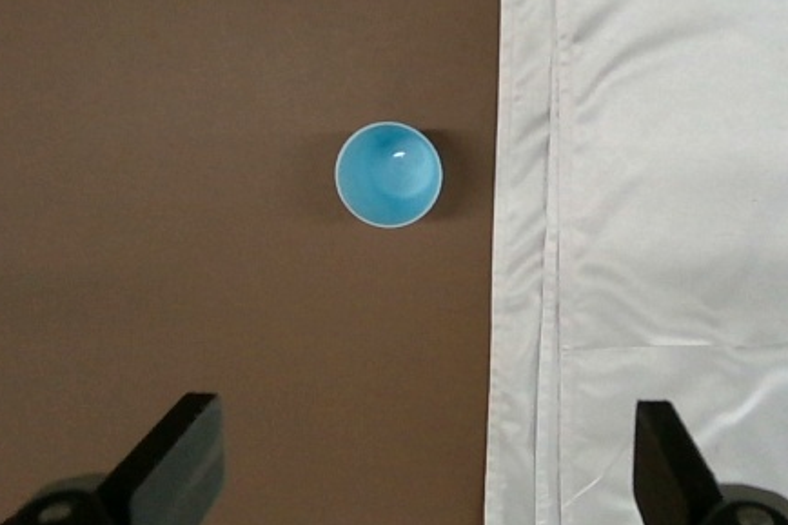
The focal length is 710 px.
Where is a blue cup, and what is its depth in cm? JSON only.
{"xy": [387, 177], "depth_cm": 58.7}
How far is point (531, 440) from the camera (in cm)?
59.5
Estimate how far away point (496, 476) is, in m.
0.60
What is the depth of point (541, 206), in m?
0.58
